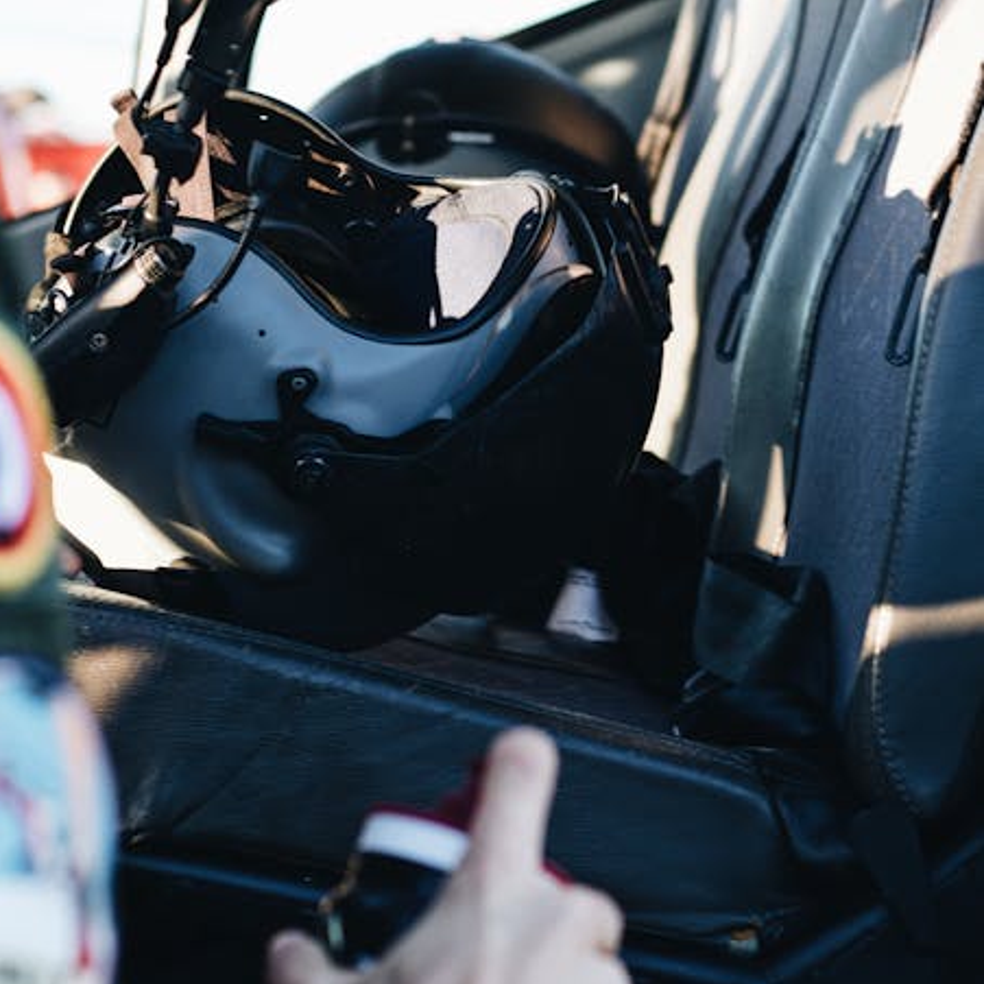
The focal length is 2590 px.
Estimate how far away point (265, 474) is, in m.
1.419
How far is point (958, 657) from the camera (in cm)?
134.9
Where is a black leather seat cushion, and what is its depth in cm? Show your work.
Pixel: (420, 738)
Edges: (79, 679), (845, 856)
Span in the image = √((845 - 79)² + (856 - 679)²) = 786 px
Real span ≈ 40.0 cm
Distance from the camera = focal length × real span / span in the image = 2590 × 40.0 / 786 = 131.8 cm
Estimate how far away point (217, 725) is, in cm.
130.6
